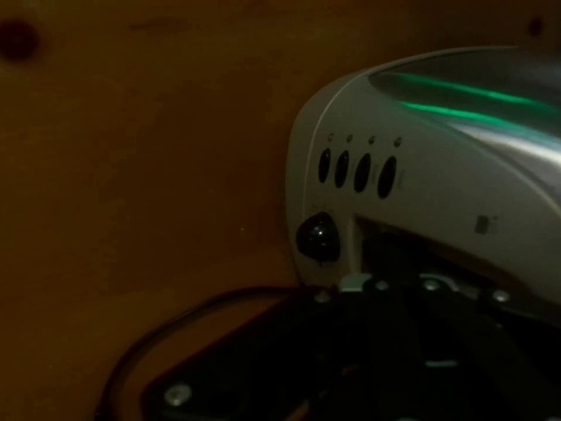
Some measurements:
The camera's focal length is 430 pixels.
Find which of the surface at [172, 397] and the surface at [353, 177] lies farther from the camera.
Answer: surface at [353, 177]
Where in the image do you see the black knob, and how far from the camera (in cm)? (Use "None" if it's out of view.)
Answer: [319, 237], 20.8 cm
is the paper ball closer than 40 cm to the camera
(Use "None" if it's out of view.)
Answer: None
